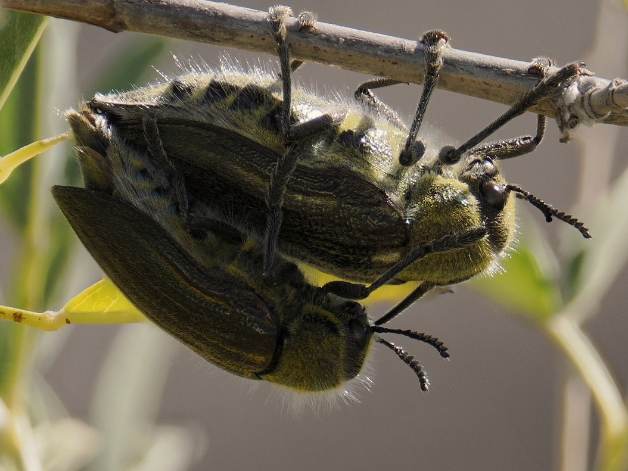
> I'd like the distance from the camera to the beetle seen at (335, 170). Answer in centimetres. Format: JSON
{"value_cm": 6.3}
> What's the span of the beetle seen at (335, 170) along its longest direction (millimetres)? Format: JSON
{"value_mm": 28}
